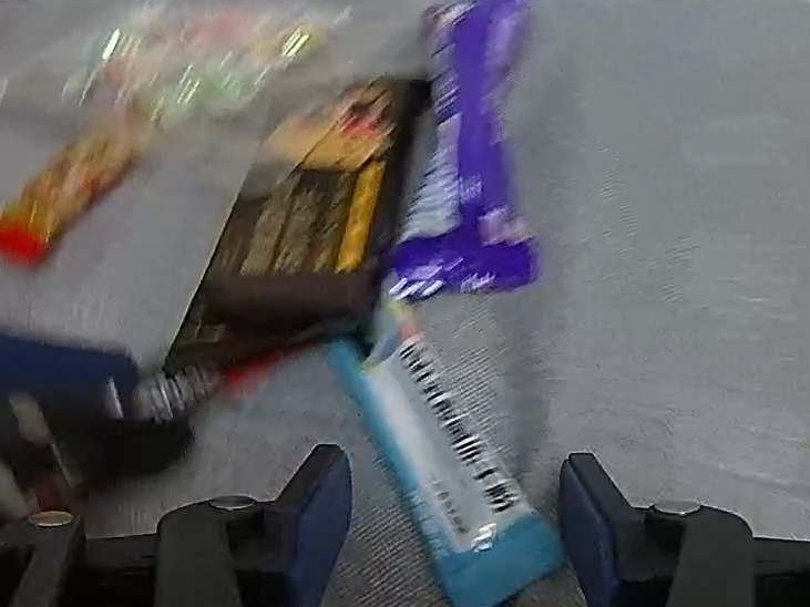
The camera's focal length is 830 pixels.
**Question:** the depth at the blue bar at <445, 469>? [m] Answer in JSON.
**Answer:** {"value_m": 0.169}

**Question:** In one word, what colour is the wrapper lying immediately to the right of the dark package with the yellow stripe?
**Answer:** Purple

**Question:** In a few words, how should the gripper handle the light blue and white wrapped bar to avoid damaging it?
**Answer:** Grip its sides gently

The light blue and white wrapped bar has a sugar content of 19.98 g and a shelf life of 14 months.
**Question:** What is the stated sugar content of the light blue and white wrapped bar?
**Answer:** The stated sugar content of the bar is 19.98 g.

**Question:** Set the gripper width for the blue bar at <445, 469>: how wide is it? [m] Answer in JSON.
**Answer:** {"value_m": 0.022}

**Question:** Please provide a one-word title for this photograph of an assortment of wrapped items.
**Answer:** Snacks

